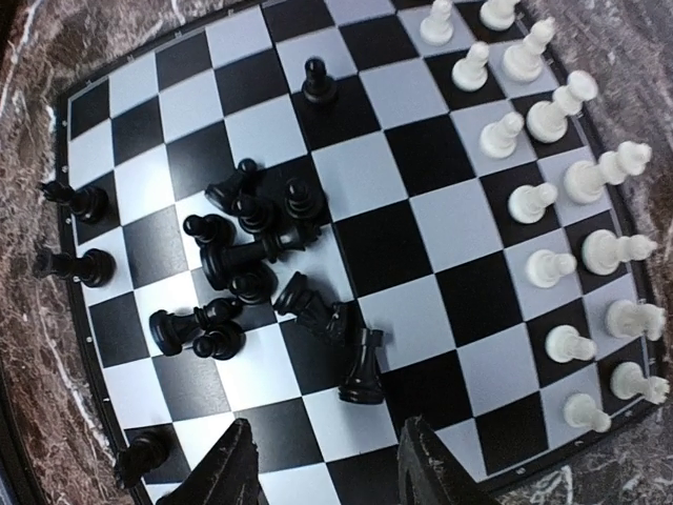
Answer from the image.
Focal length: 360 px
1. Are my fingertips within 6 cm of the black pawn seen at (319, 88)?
no
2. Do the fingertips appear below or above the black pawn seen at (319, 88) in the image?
below
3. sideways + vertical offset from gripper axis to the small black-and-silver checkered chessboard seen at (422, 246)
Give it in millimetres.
right by 37 mm / up by 30 mm
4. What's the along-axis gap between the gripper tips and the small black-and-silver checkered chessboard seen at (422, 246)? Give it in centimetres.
roughly 6.5 cm
